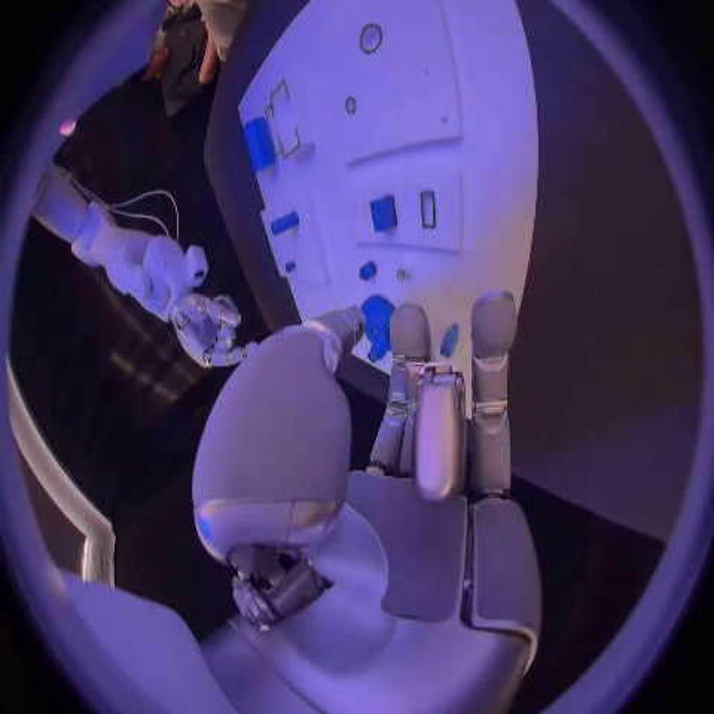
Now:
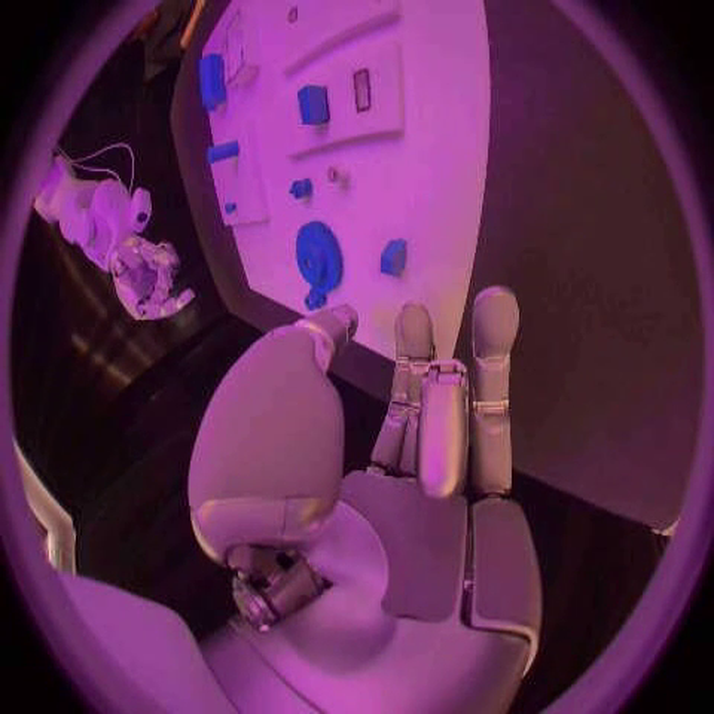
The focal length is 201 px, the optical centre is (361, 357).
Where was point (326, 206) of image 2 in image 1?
[391, 288]
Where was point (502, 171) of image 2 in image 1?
[535, 286]
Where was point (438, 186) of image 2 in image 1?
[486, 293]
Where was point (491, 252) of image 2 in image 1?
[523, 340]
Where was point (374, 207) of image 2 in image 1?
[434, 298]
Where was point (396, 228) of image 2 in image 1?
[452, 316]
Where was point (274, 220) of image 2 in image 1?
[337, 286]
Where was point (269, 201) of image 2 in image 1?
[332, 270]
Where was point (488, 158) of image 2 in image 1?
[526, 276]
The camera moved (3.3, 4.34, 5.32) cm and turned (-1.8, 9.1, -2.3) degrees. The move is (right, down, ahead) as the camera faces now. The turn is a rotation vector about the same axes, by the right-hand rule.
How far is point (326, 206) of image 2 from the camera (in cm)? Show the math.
Same point in image 1: (391, 288)
Lens distortion: too large to triangulate
Depth by eye ≈ 16.1 cm
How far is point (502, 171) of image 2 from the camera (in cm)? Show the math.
Same point in image 1: (535, 286)
Lens distortion: too large to triangulate
Depth by eye ≈ 7.8 cm
